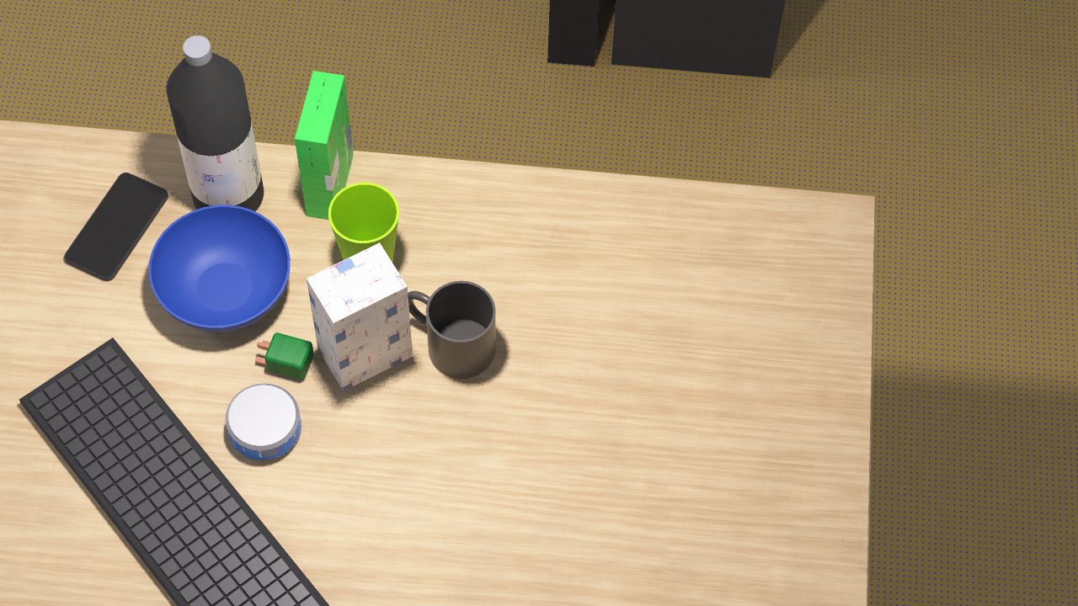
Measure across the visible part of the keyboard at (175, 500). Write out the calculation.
Actual size ≈ 12.9 cm
Edge pixels: (127, 540), (217, 467)
Size in the image = sqrt((217 - 127)^2 + (540 - 467)^2) = 116 px
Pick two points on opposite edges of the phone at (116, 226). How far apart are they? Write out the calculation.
Actual size ≈ 6.8 cm
Edge pixels: (94, 211), (138, 241)
Size in the image = sqrt((138 - 94)^2 + (241 - 211)^2) = 53 px
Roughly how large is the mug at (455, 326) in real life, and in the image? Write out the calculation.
Actual size ≈ 11.3 cm
Edge pixels: (446, 284), (468, 377)
Size in the image = sqrt((468 - 446)^2 + (377 - 284)^2) = 96 px
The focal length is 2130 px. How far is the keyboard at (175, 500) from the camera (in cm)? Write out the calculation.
Depth = focal length * actual size / size in the image = 2130 * 12.9 / 116 = 236.9 cm
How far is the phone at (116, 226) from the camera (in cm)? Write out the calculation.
Depth = focal length * actual size / size in the image = 2130 * 6.8 / 53 = 273.3 cm
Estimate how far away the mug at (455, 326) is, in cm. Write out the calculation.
Depth = focal length * actual size / size in the image = 2130 * 11.3 / 96 = 250.7 cm
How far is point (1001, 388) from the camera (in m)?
3.50
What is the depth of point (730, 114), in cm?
374.3
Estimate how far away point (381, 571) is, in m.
2.40
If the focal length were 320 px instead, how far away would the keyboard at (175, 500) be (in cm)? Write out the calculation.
Depth = focal length * actual size / size in the image = 320 * 12.9 / 116 = 35.6 cm
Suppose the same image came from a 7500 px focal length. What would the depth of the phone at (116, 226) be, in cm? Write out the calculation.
Depth = focal length * actual size / size in the image = 7500 * 6.8 / 53 = 962.3 cm
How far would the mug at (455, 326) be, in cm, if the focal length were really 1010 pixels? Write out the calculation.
Depth = focal length * actual size / size in the image = 1010 * 11.3 / 96 = 118.9 cm
